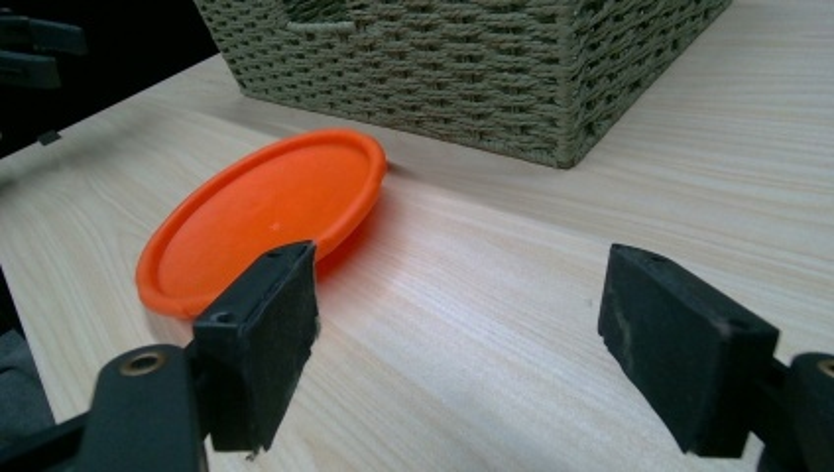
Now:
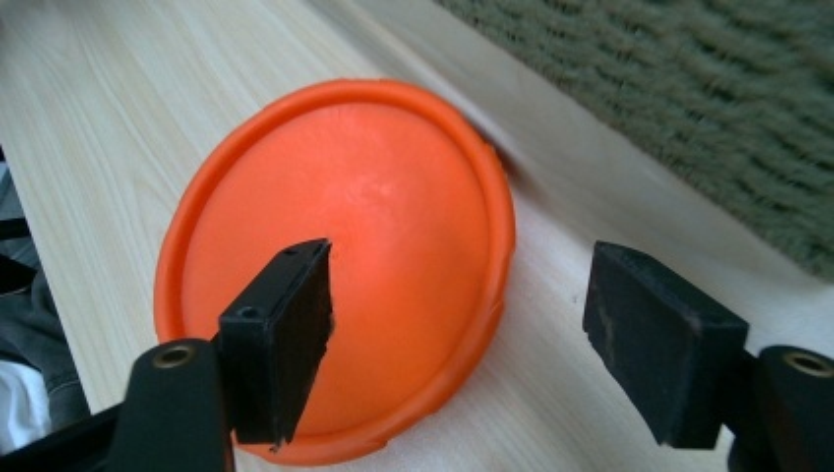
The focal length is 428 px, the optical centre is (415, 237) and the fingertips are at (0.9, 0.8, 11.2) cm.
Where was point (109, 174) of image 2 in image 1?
[95, 235]
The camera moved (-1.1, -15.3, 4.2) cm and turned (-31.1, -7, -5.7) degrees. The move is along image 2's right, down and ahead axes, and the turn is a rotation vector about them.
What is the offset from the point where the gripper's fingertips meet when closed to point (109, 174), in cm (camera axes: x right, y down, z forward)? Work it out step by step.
In image 1: (95, 235)
Lens distortion: small
With the camera's turn undone = (95, 235) rotated by (31.1, 7, 5.7) degrees = (136, -47)
Shift in y = -47 - 174 = -221 px
Pixels from centre = -47 - 237 = -284 px
Depth = (focal length · move down - pixels from centre · move ahead) / shift = (428 · (-15.3) - (-284) · 4.2) / (-221) = (-6548.4 - (-1192.8)) / (-221) = -5355.6 / (-221) = 24.2 cm
Right of the camera ≈ -17.5 cm
Down from the camera ≈ -3.6 cm
Offset = (right, down, depth) - fingertips = (-17.5, -3.6, 24.2) - (0.9, 0.8, 11.2) = (-18.4, -4.4, 13.0) cm
Would the fingertips close on that exact spot? no
